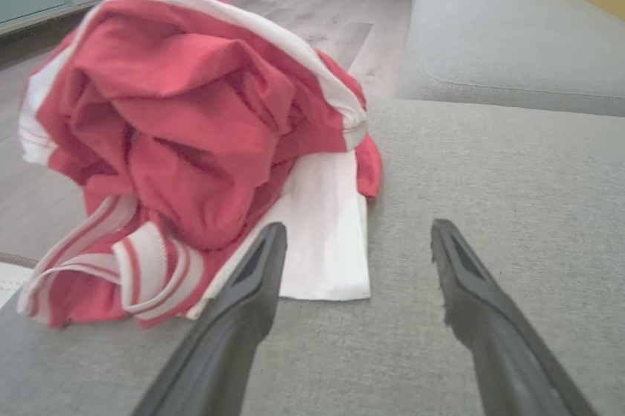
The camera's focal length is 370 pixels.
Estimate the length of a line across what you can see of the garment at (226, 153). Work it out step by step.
Real size ≈ 22.2 cm
Edge pixels: (24, 153), (378, 154)
Apparent size = √((378 - 24)² + (154 - 153)²) = 354 px
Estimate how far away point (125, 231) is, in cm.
22.4
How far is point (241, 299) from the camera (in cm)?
7.7
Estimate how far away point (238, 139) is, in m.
0.185
